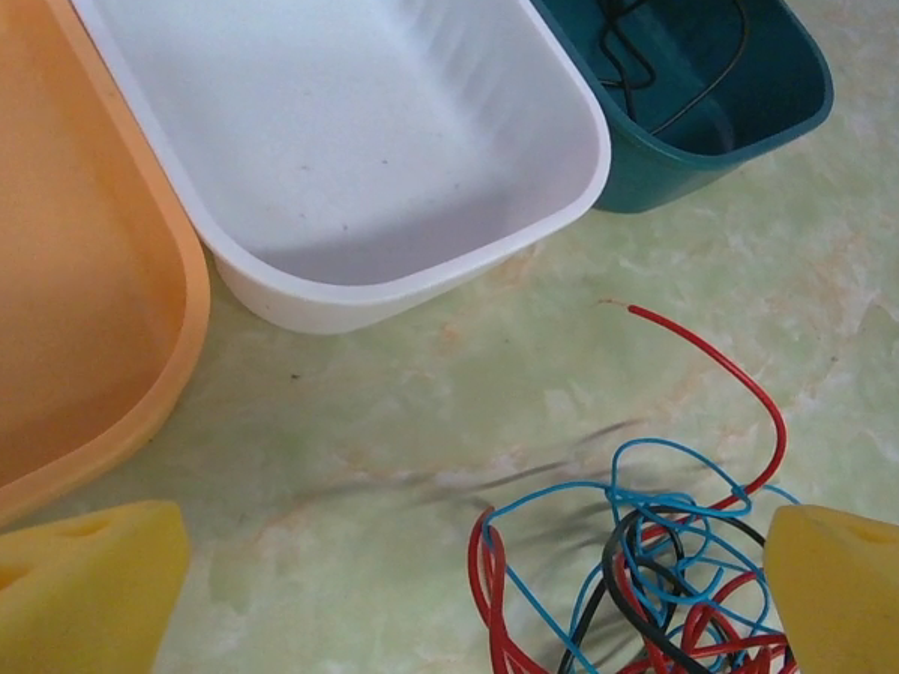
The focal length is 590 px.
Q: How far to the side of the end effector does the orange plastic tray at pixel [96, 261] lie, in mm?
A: About 137 mm left, I think.
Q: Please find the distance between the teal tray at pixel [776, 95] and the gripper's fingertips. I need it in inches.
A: Approximately 13.0 in.
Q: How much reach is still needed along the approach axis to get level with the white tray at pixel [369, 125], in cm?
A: Around 21.3 cm forward.
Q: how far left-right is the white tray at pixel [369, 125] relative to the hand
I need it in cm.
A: Close to 5.1 cm left.
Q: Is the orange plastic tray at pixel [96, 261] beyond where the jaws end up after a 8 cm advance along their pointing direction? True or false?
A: True
